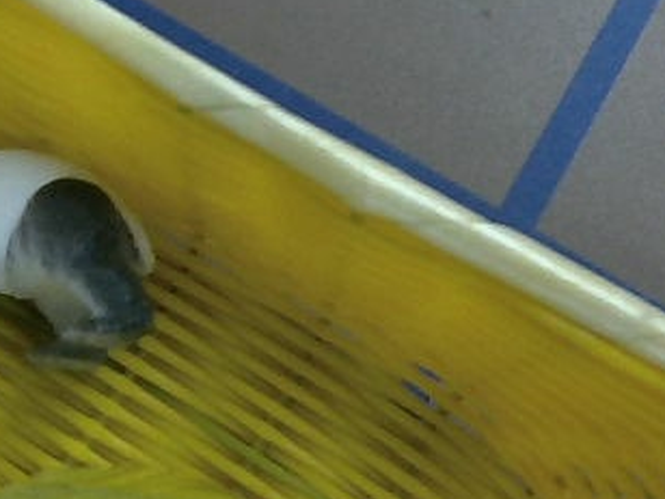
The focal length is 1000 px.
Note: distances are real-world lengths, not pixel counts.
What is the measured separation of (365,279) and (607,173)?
9.1 cm

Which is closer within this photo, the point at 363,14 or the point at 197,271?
the point at 197,271

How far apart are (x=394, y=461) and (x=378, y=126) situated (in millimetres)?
84

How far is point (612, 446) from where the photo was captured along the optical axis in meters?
0.210

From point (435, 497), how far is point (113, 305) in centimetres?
8.9

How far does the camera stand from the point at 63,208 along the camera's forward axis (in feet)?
0.681

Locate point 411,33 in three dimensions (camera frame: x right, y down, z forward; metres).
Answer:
(0.021, -0.058, 0.267)

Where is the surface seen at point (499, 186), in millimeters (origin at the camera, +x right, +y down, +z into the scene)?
(44, -17, 263)

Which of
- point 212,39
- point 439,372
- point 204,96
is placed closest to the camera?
point 204,96

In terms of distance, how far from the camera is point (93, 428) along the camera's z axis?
0.757 ft

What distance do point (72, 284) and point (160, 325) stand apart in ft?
0.126

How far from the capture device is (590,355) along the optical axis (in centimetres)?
18.9

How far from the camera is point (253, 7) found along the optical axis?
0.263 meters

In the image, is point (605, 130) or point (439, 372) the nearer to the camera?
point (439, 372)

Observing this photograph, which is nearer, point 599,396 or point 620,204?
point 599,396

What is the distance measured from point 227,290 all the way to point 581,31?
121 mm

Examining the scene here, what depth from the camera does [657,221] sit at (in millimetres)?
265

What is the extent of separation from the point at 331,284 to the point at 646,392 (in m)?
0.067

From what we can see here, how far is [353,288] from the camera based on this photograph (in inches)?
8.46

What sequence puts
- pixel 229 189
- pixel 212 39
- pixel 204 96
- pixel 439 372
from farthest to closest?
pixel 212 39
pixel 439 372
pixel 229 189
pixel 204 96

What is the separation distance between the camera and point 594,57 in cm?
27.1

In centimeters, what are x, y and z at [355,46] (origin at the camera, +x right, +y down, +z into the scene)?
(0.6, -5.5, 26.5)

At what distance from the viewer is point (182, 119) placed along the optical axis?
0.631ft
